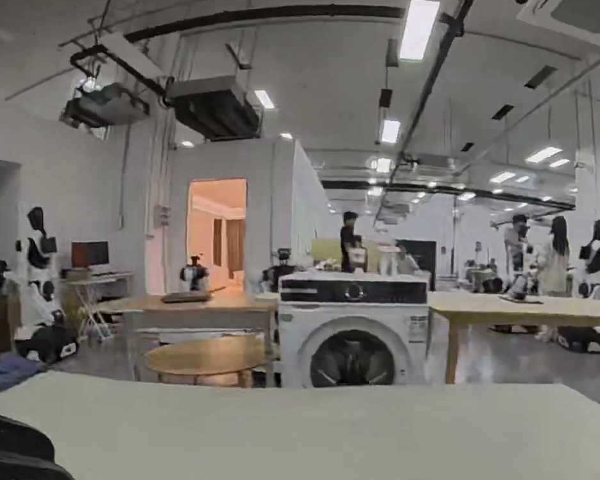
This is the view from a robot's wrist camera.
Q: Which one is deeper in the image, the surface at [154, 188] or the surface at [483, 107]?
A. the surface at [154, 188] B. the surface at [483, 107]
A: B
Q: i need the depth for the surface at [167, 83]
A. 18.7 feet B. 12.2 feet C. 44.0 feet D. 28.7 feet
A: A
Q: distance camera the surface at [556, 269]
A. 7.3 feet B. 11.7 feet
A: B
Q: How much is the distance from the surface at [167, 83] to the surface at [288, 166]?
A. 8.5 feet B. 5.7 feet C. 12.7 feet
A: A
Q: Estimate the camera's range to the surface at [133, 255].
A. 35.2 feet B. 63.3 feet C. 19.6 feet D. 10.9 feet
A: C
Q: I want to know how far the surface at [288, 166] is from the camera.
A. 12.4 feet B. 21.5 feet
A: B
